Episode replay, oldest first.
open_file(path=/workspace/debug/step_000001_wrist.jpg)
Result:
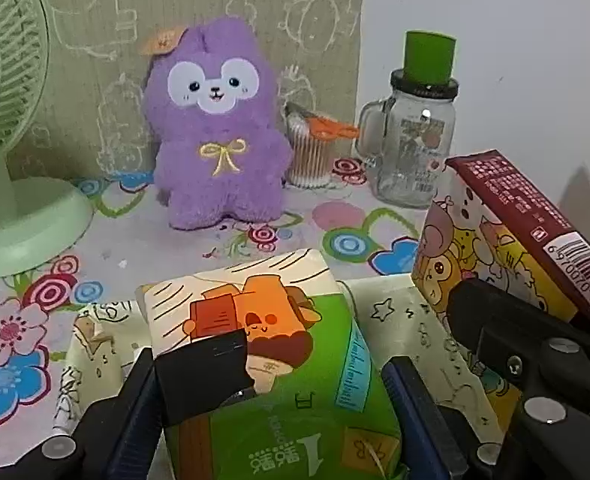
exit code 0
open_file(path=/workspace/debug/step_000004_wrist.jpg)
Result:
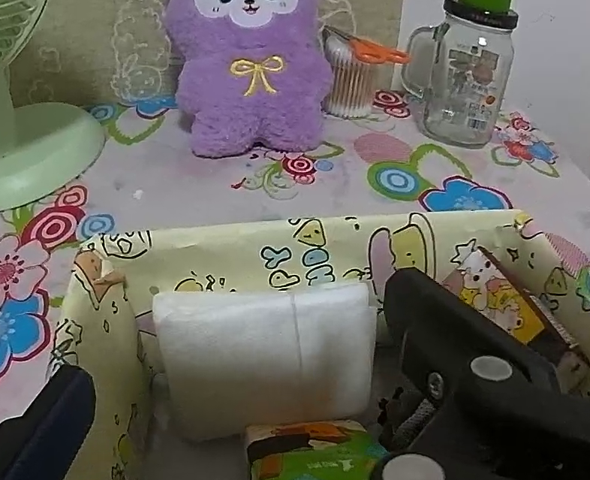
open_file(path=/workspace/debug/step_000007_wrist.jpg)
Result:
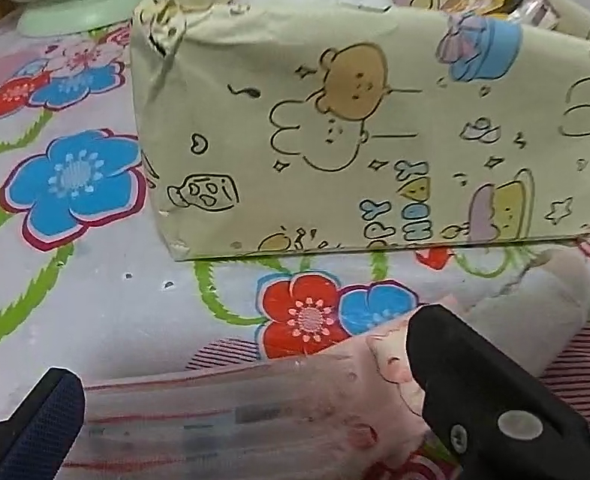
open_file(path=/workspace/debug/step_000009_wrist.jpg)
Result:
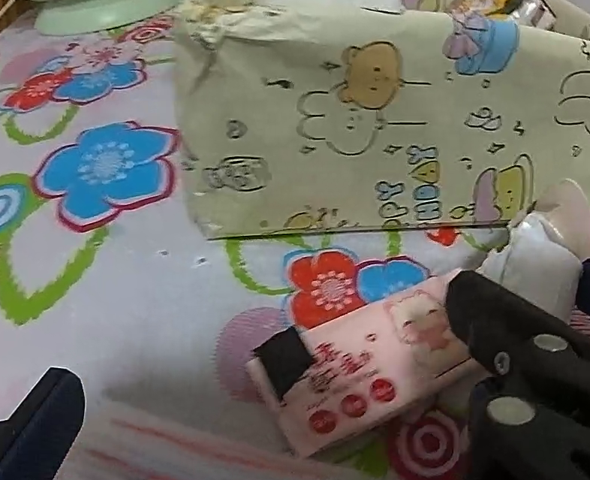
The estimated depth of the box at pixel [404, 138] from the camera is 16.2 cm.
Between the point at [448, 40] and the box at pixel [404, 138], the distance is 4.0 cm.
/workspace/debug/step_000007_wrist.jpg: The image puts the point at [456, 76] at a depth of 12.8 cm.
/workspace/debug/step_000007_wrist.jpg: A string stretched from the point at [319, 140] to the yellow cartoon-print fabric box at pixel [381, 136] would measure 2.0 cm.
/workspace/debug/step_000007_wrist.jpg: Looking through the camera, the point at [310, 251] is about 18.0 cm away.
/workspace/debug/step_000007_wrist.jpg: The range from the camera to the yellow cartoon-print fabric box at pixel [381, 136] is 14.0 cm.
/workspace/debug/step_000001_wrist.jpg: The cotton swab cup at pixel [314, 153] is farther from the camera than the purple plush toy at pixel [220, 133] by 8.1 cm.
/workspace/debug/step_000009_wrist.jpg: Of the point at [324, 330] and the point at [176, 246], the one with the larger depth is the point at [176, 246].
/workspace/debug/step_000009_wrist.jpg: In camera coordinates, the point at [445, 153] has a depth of 17.0 cm.
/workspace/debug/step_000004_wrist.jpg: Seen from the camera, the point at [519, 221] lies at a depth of 19.5 cm.
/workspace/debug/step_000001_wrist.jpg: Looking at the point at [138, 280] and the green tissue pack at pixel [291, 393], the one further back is the point at [138, 280].
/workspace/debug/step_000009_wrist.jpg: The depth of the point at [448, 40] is 13.5 cm.
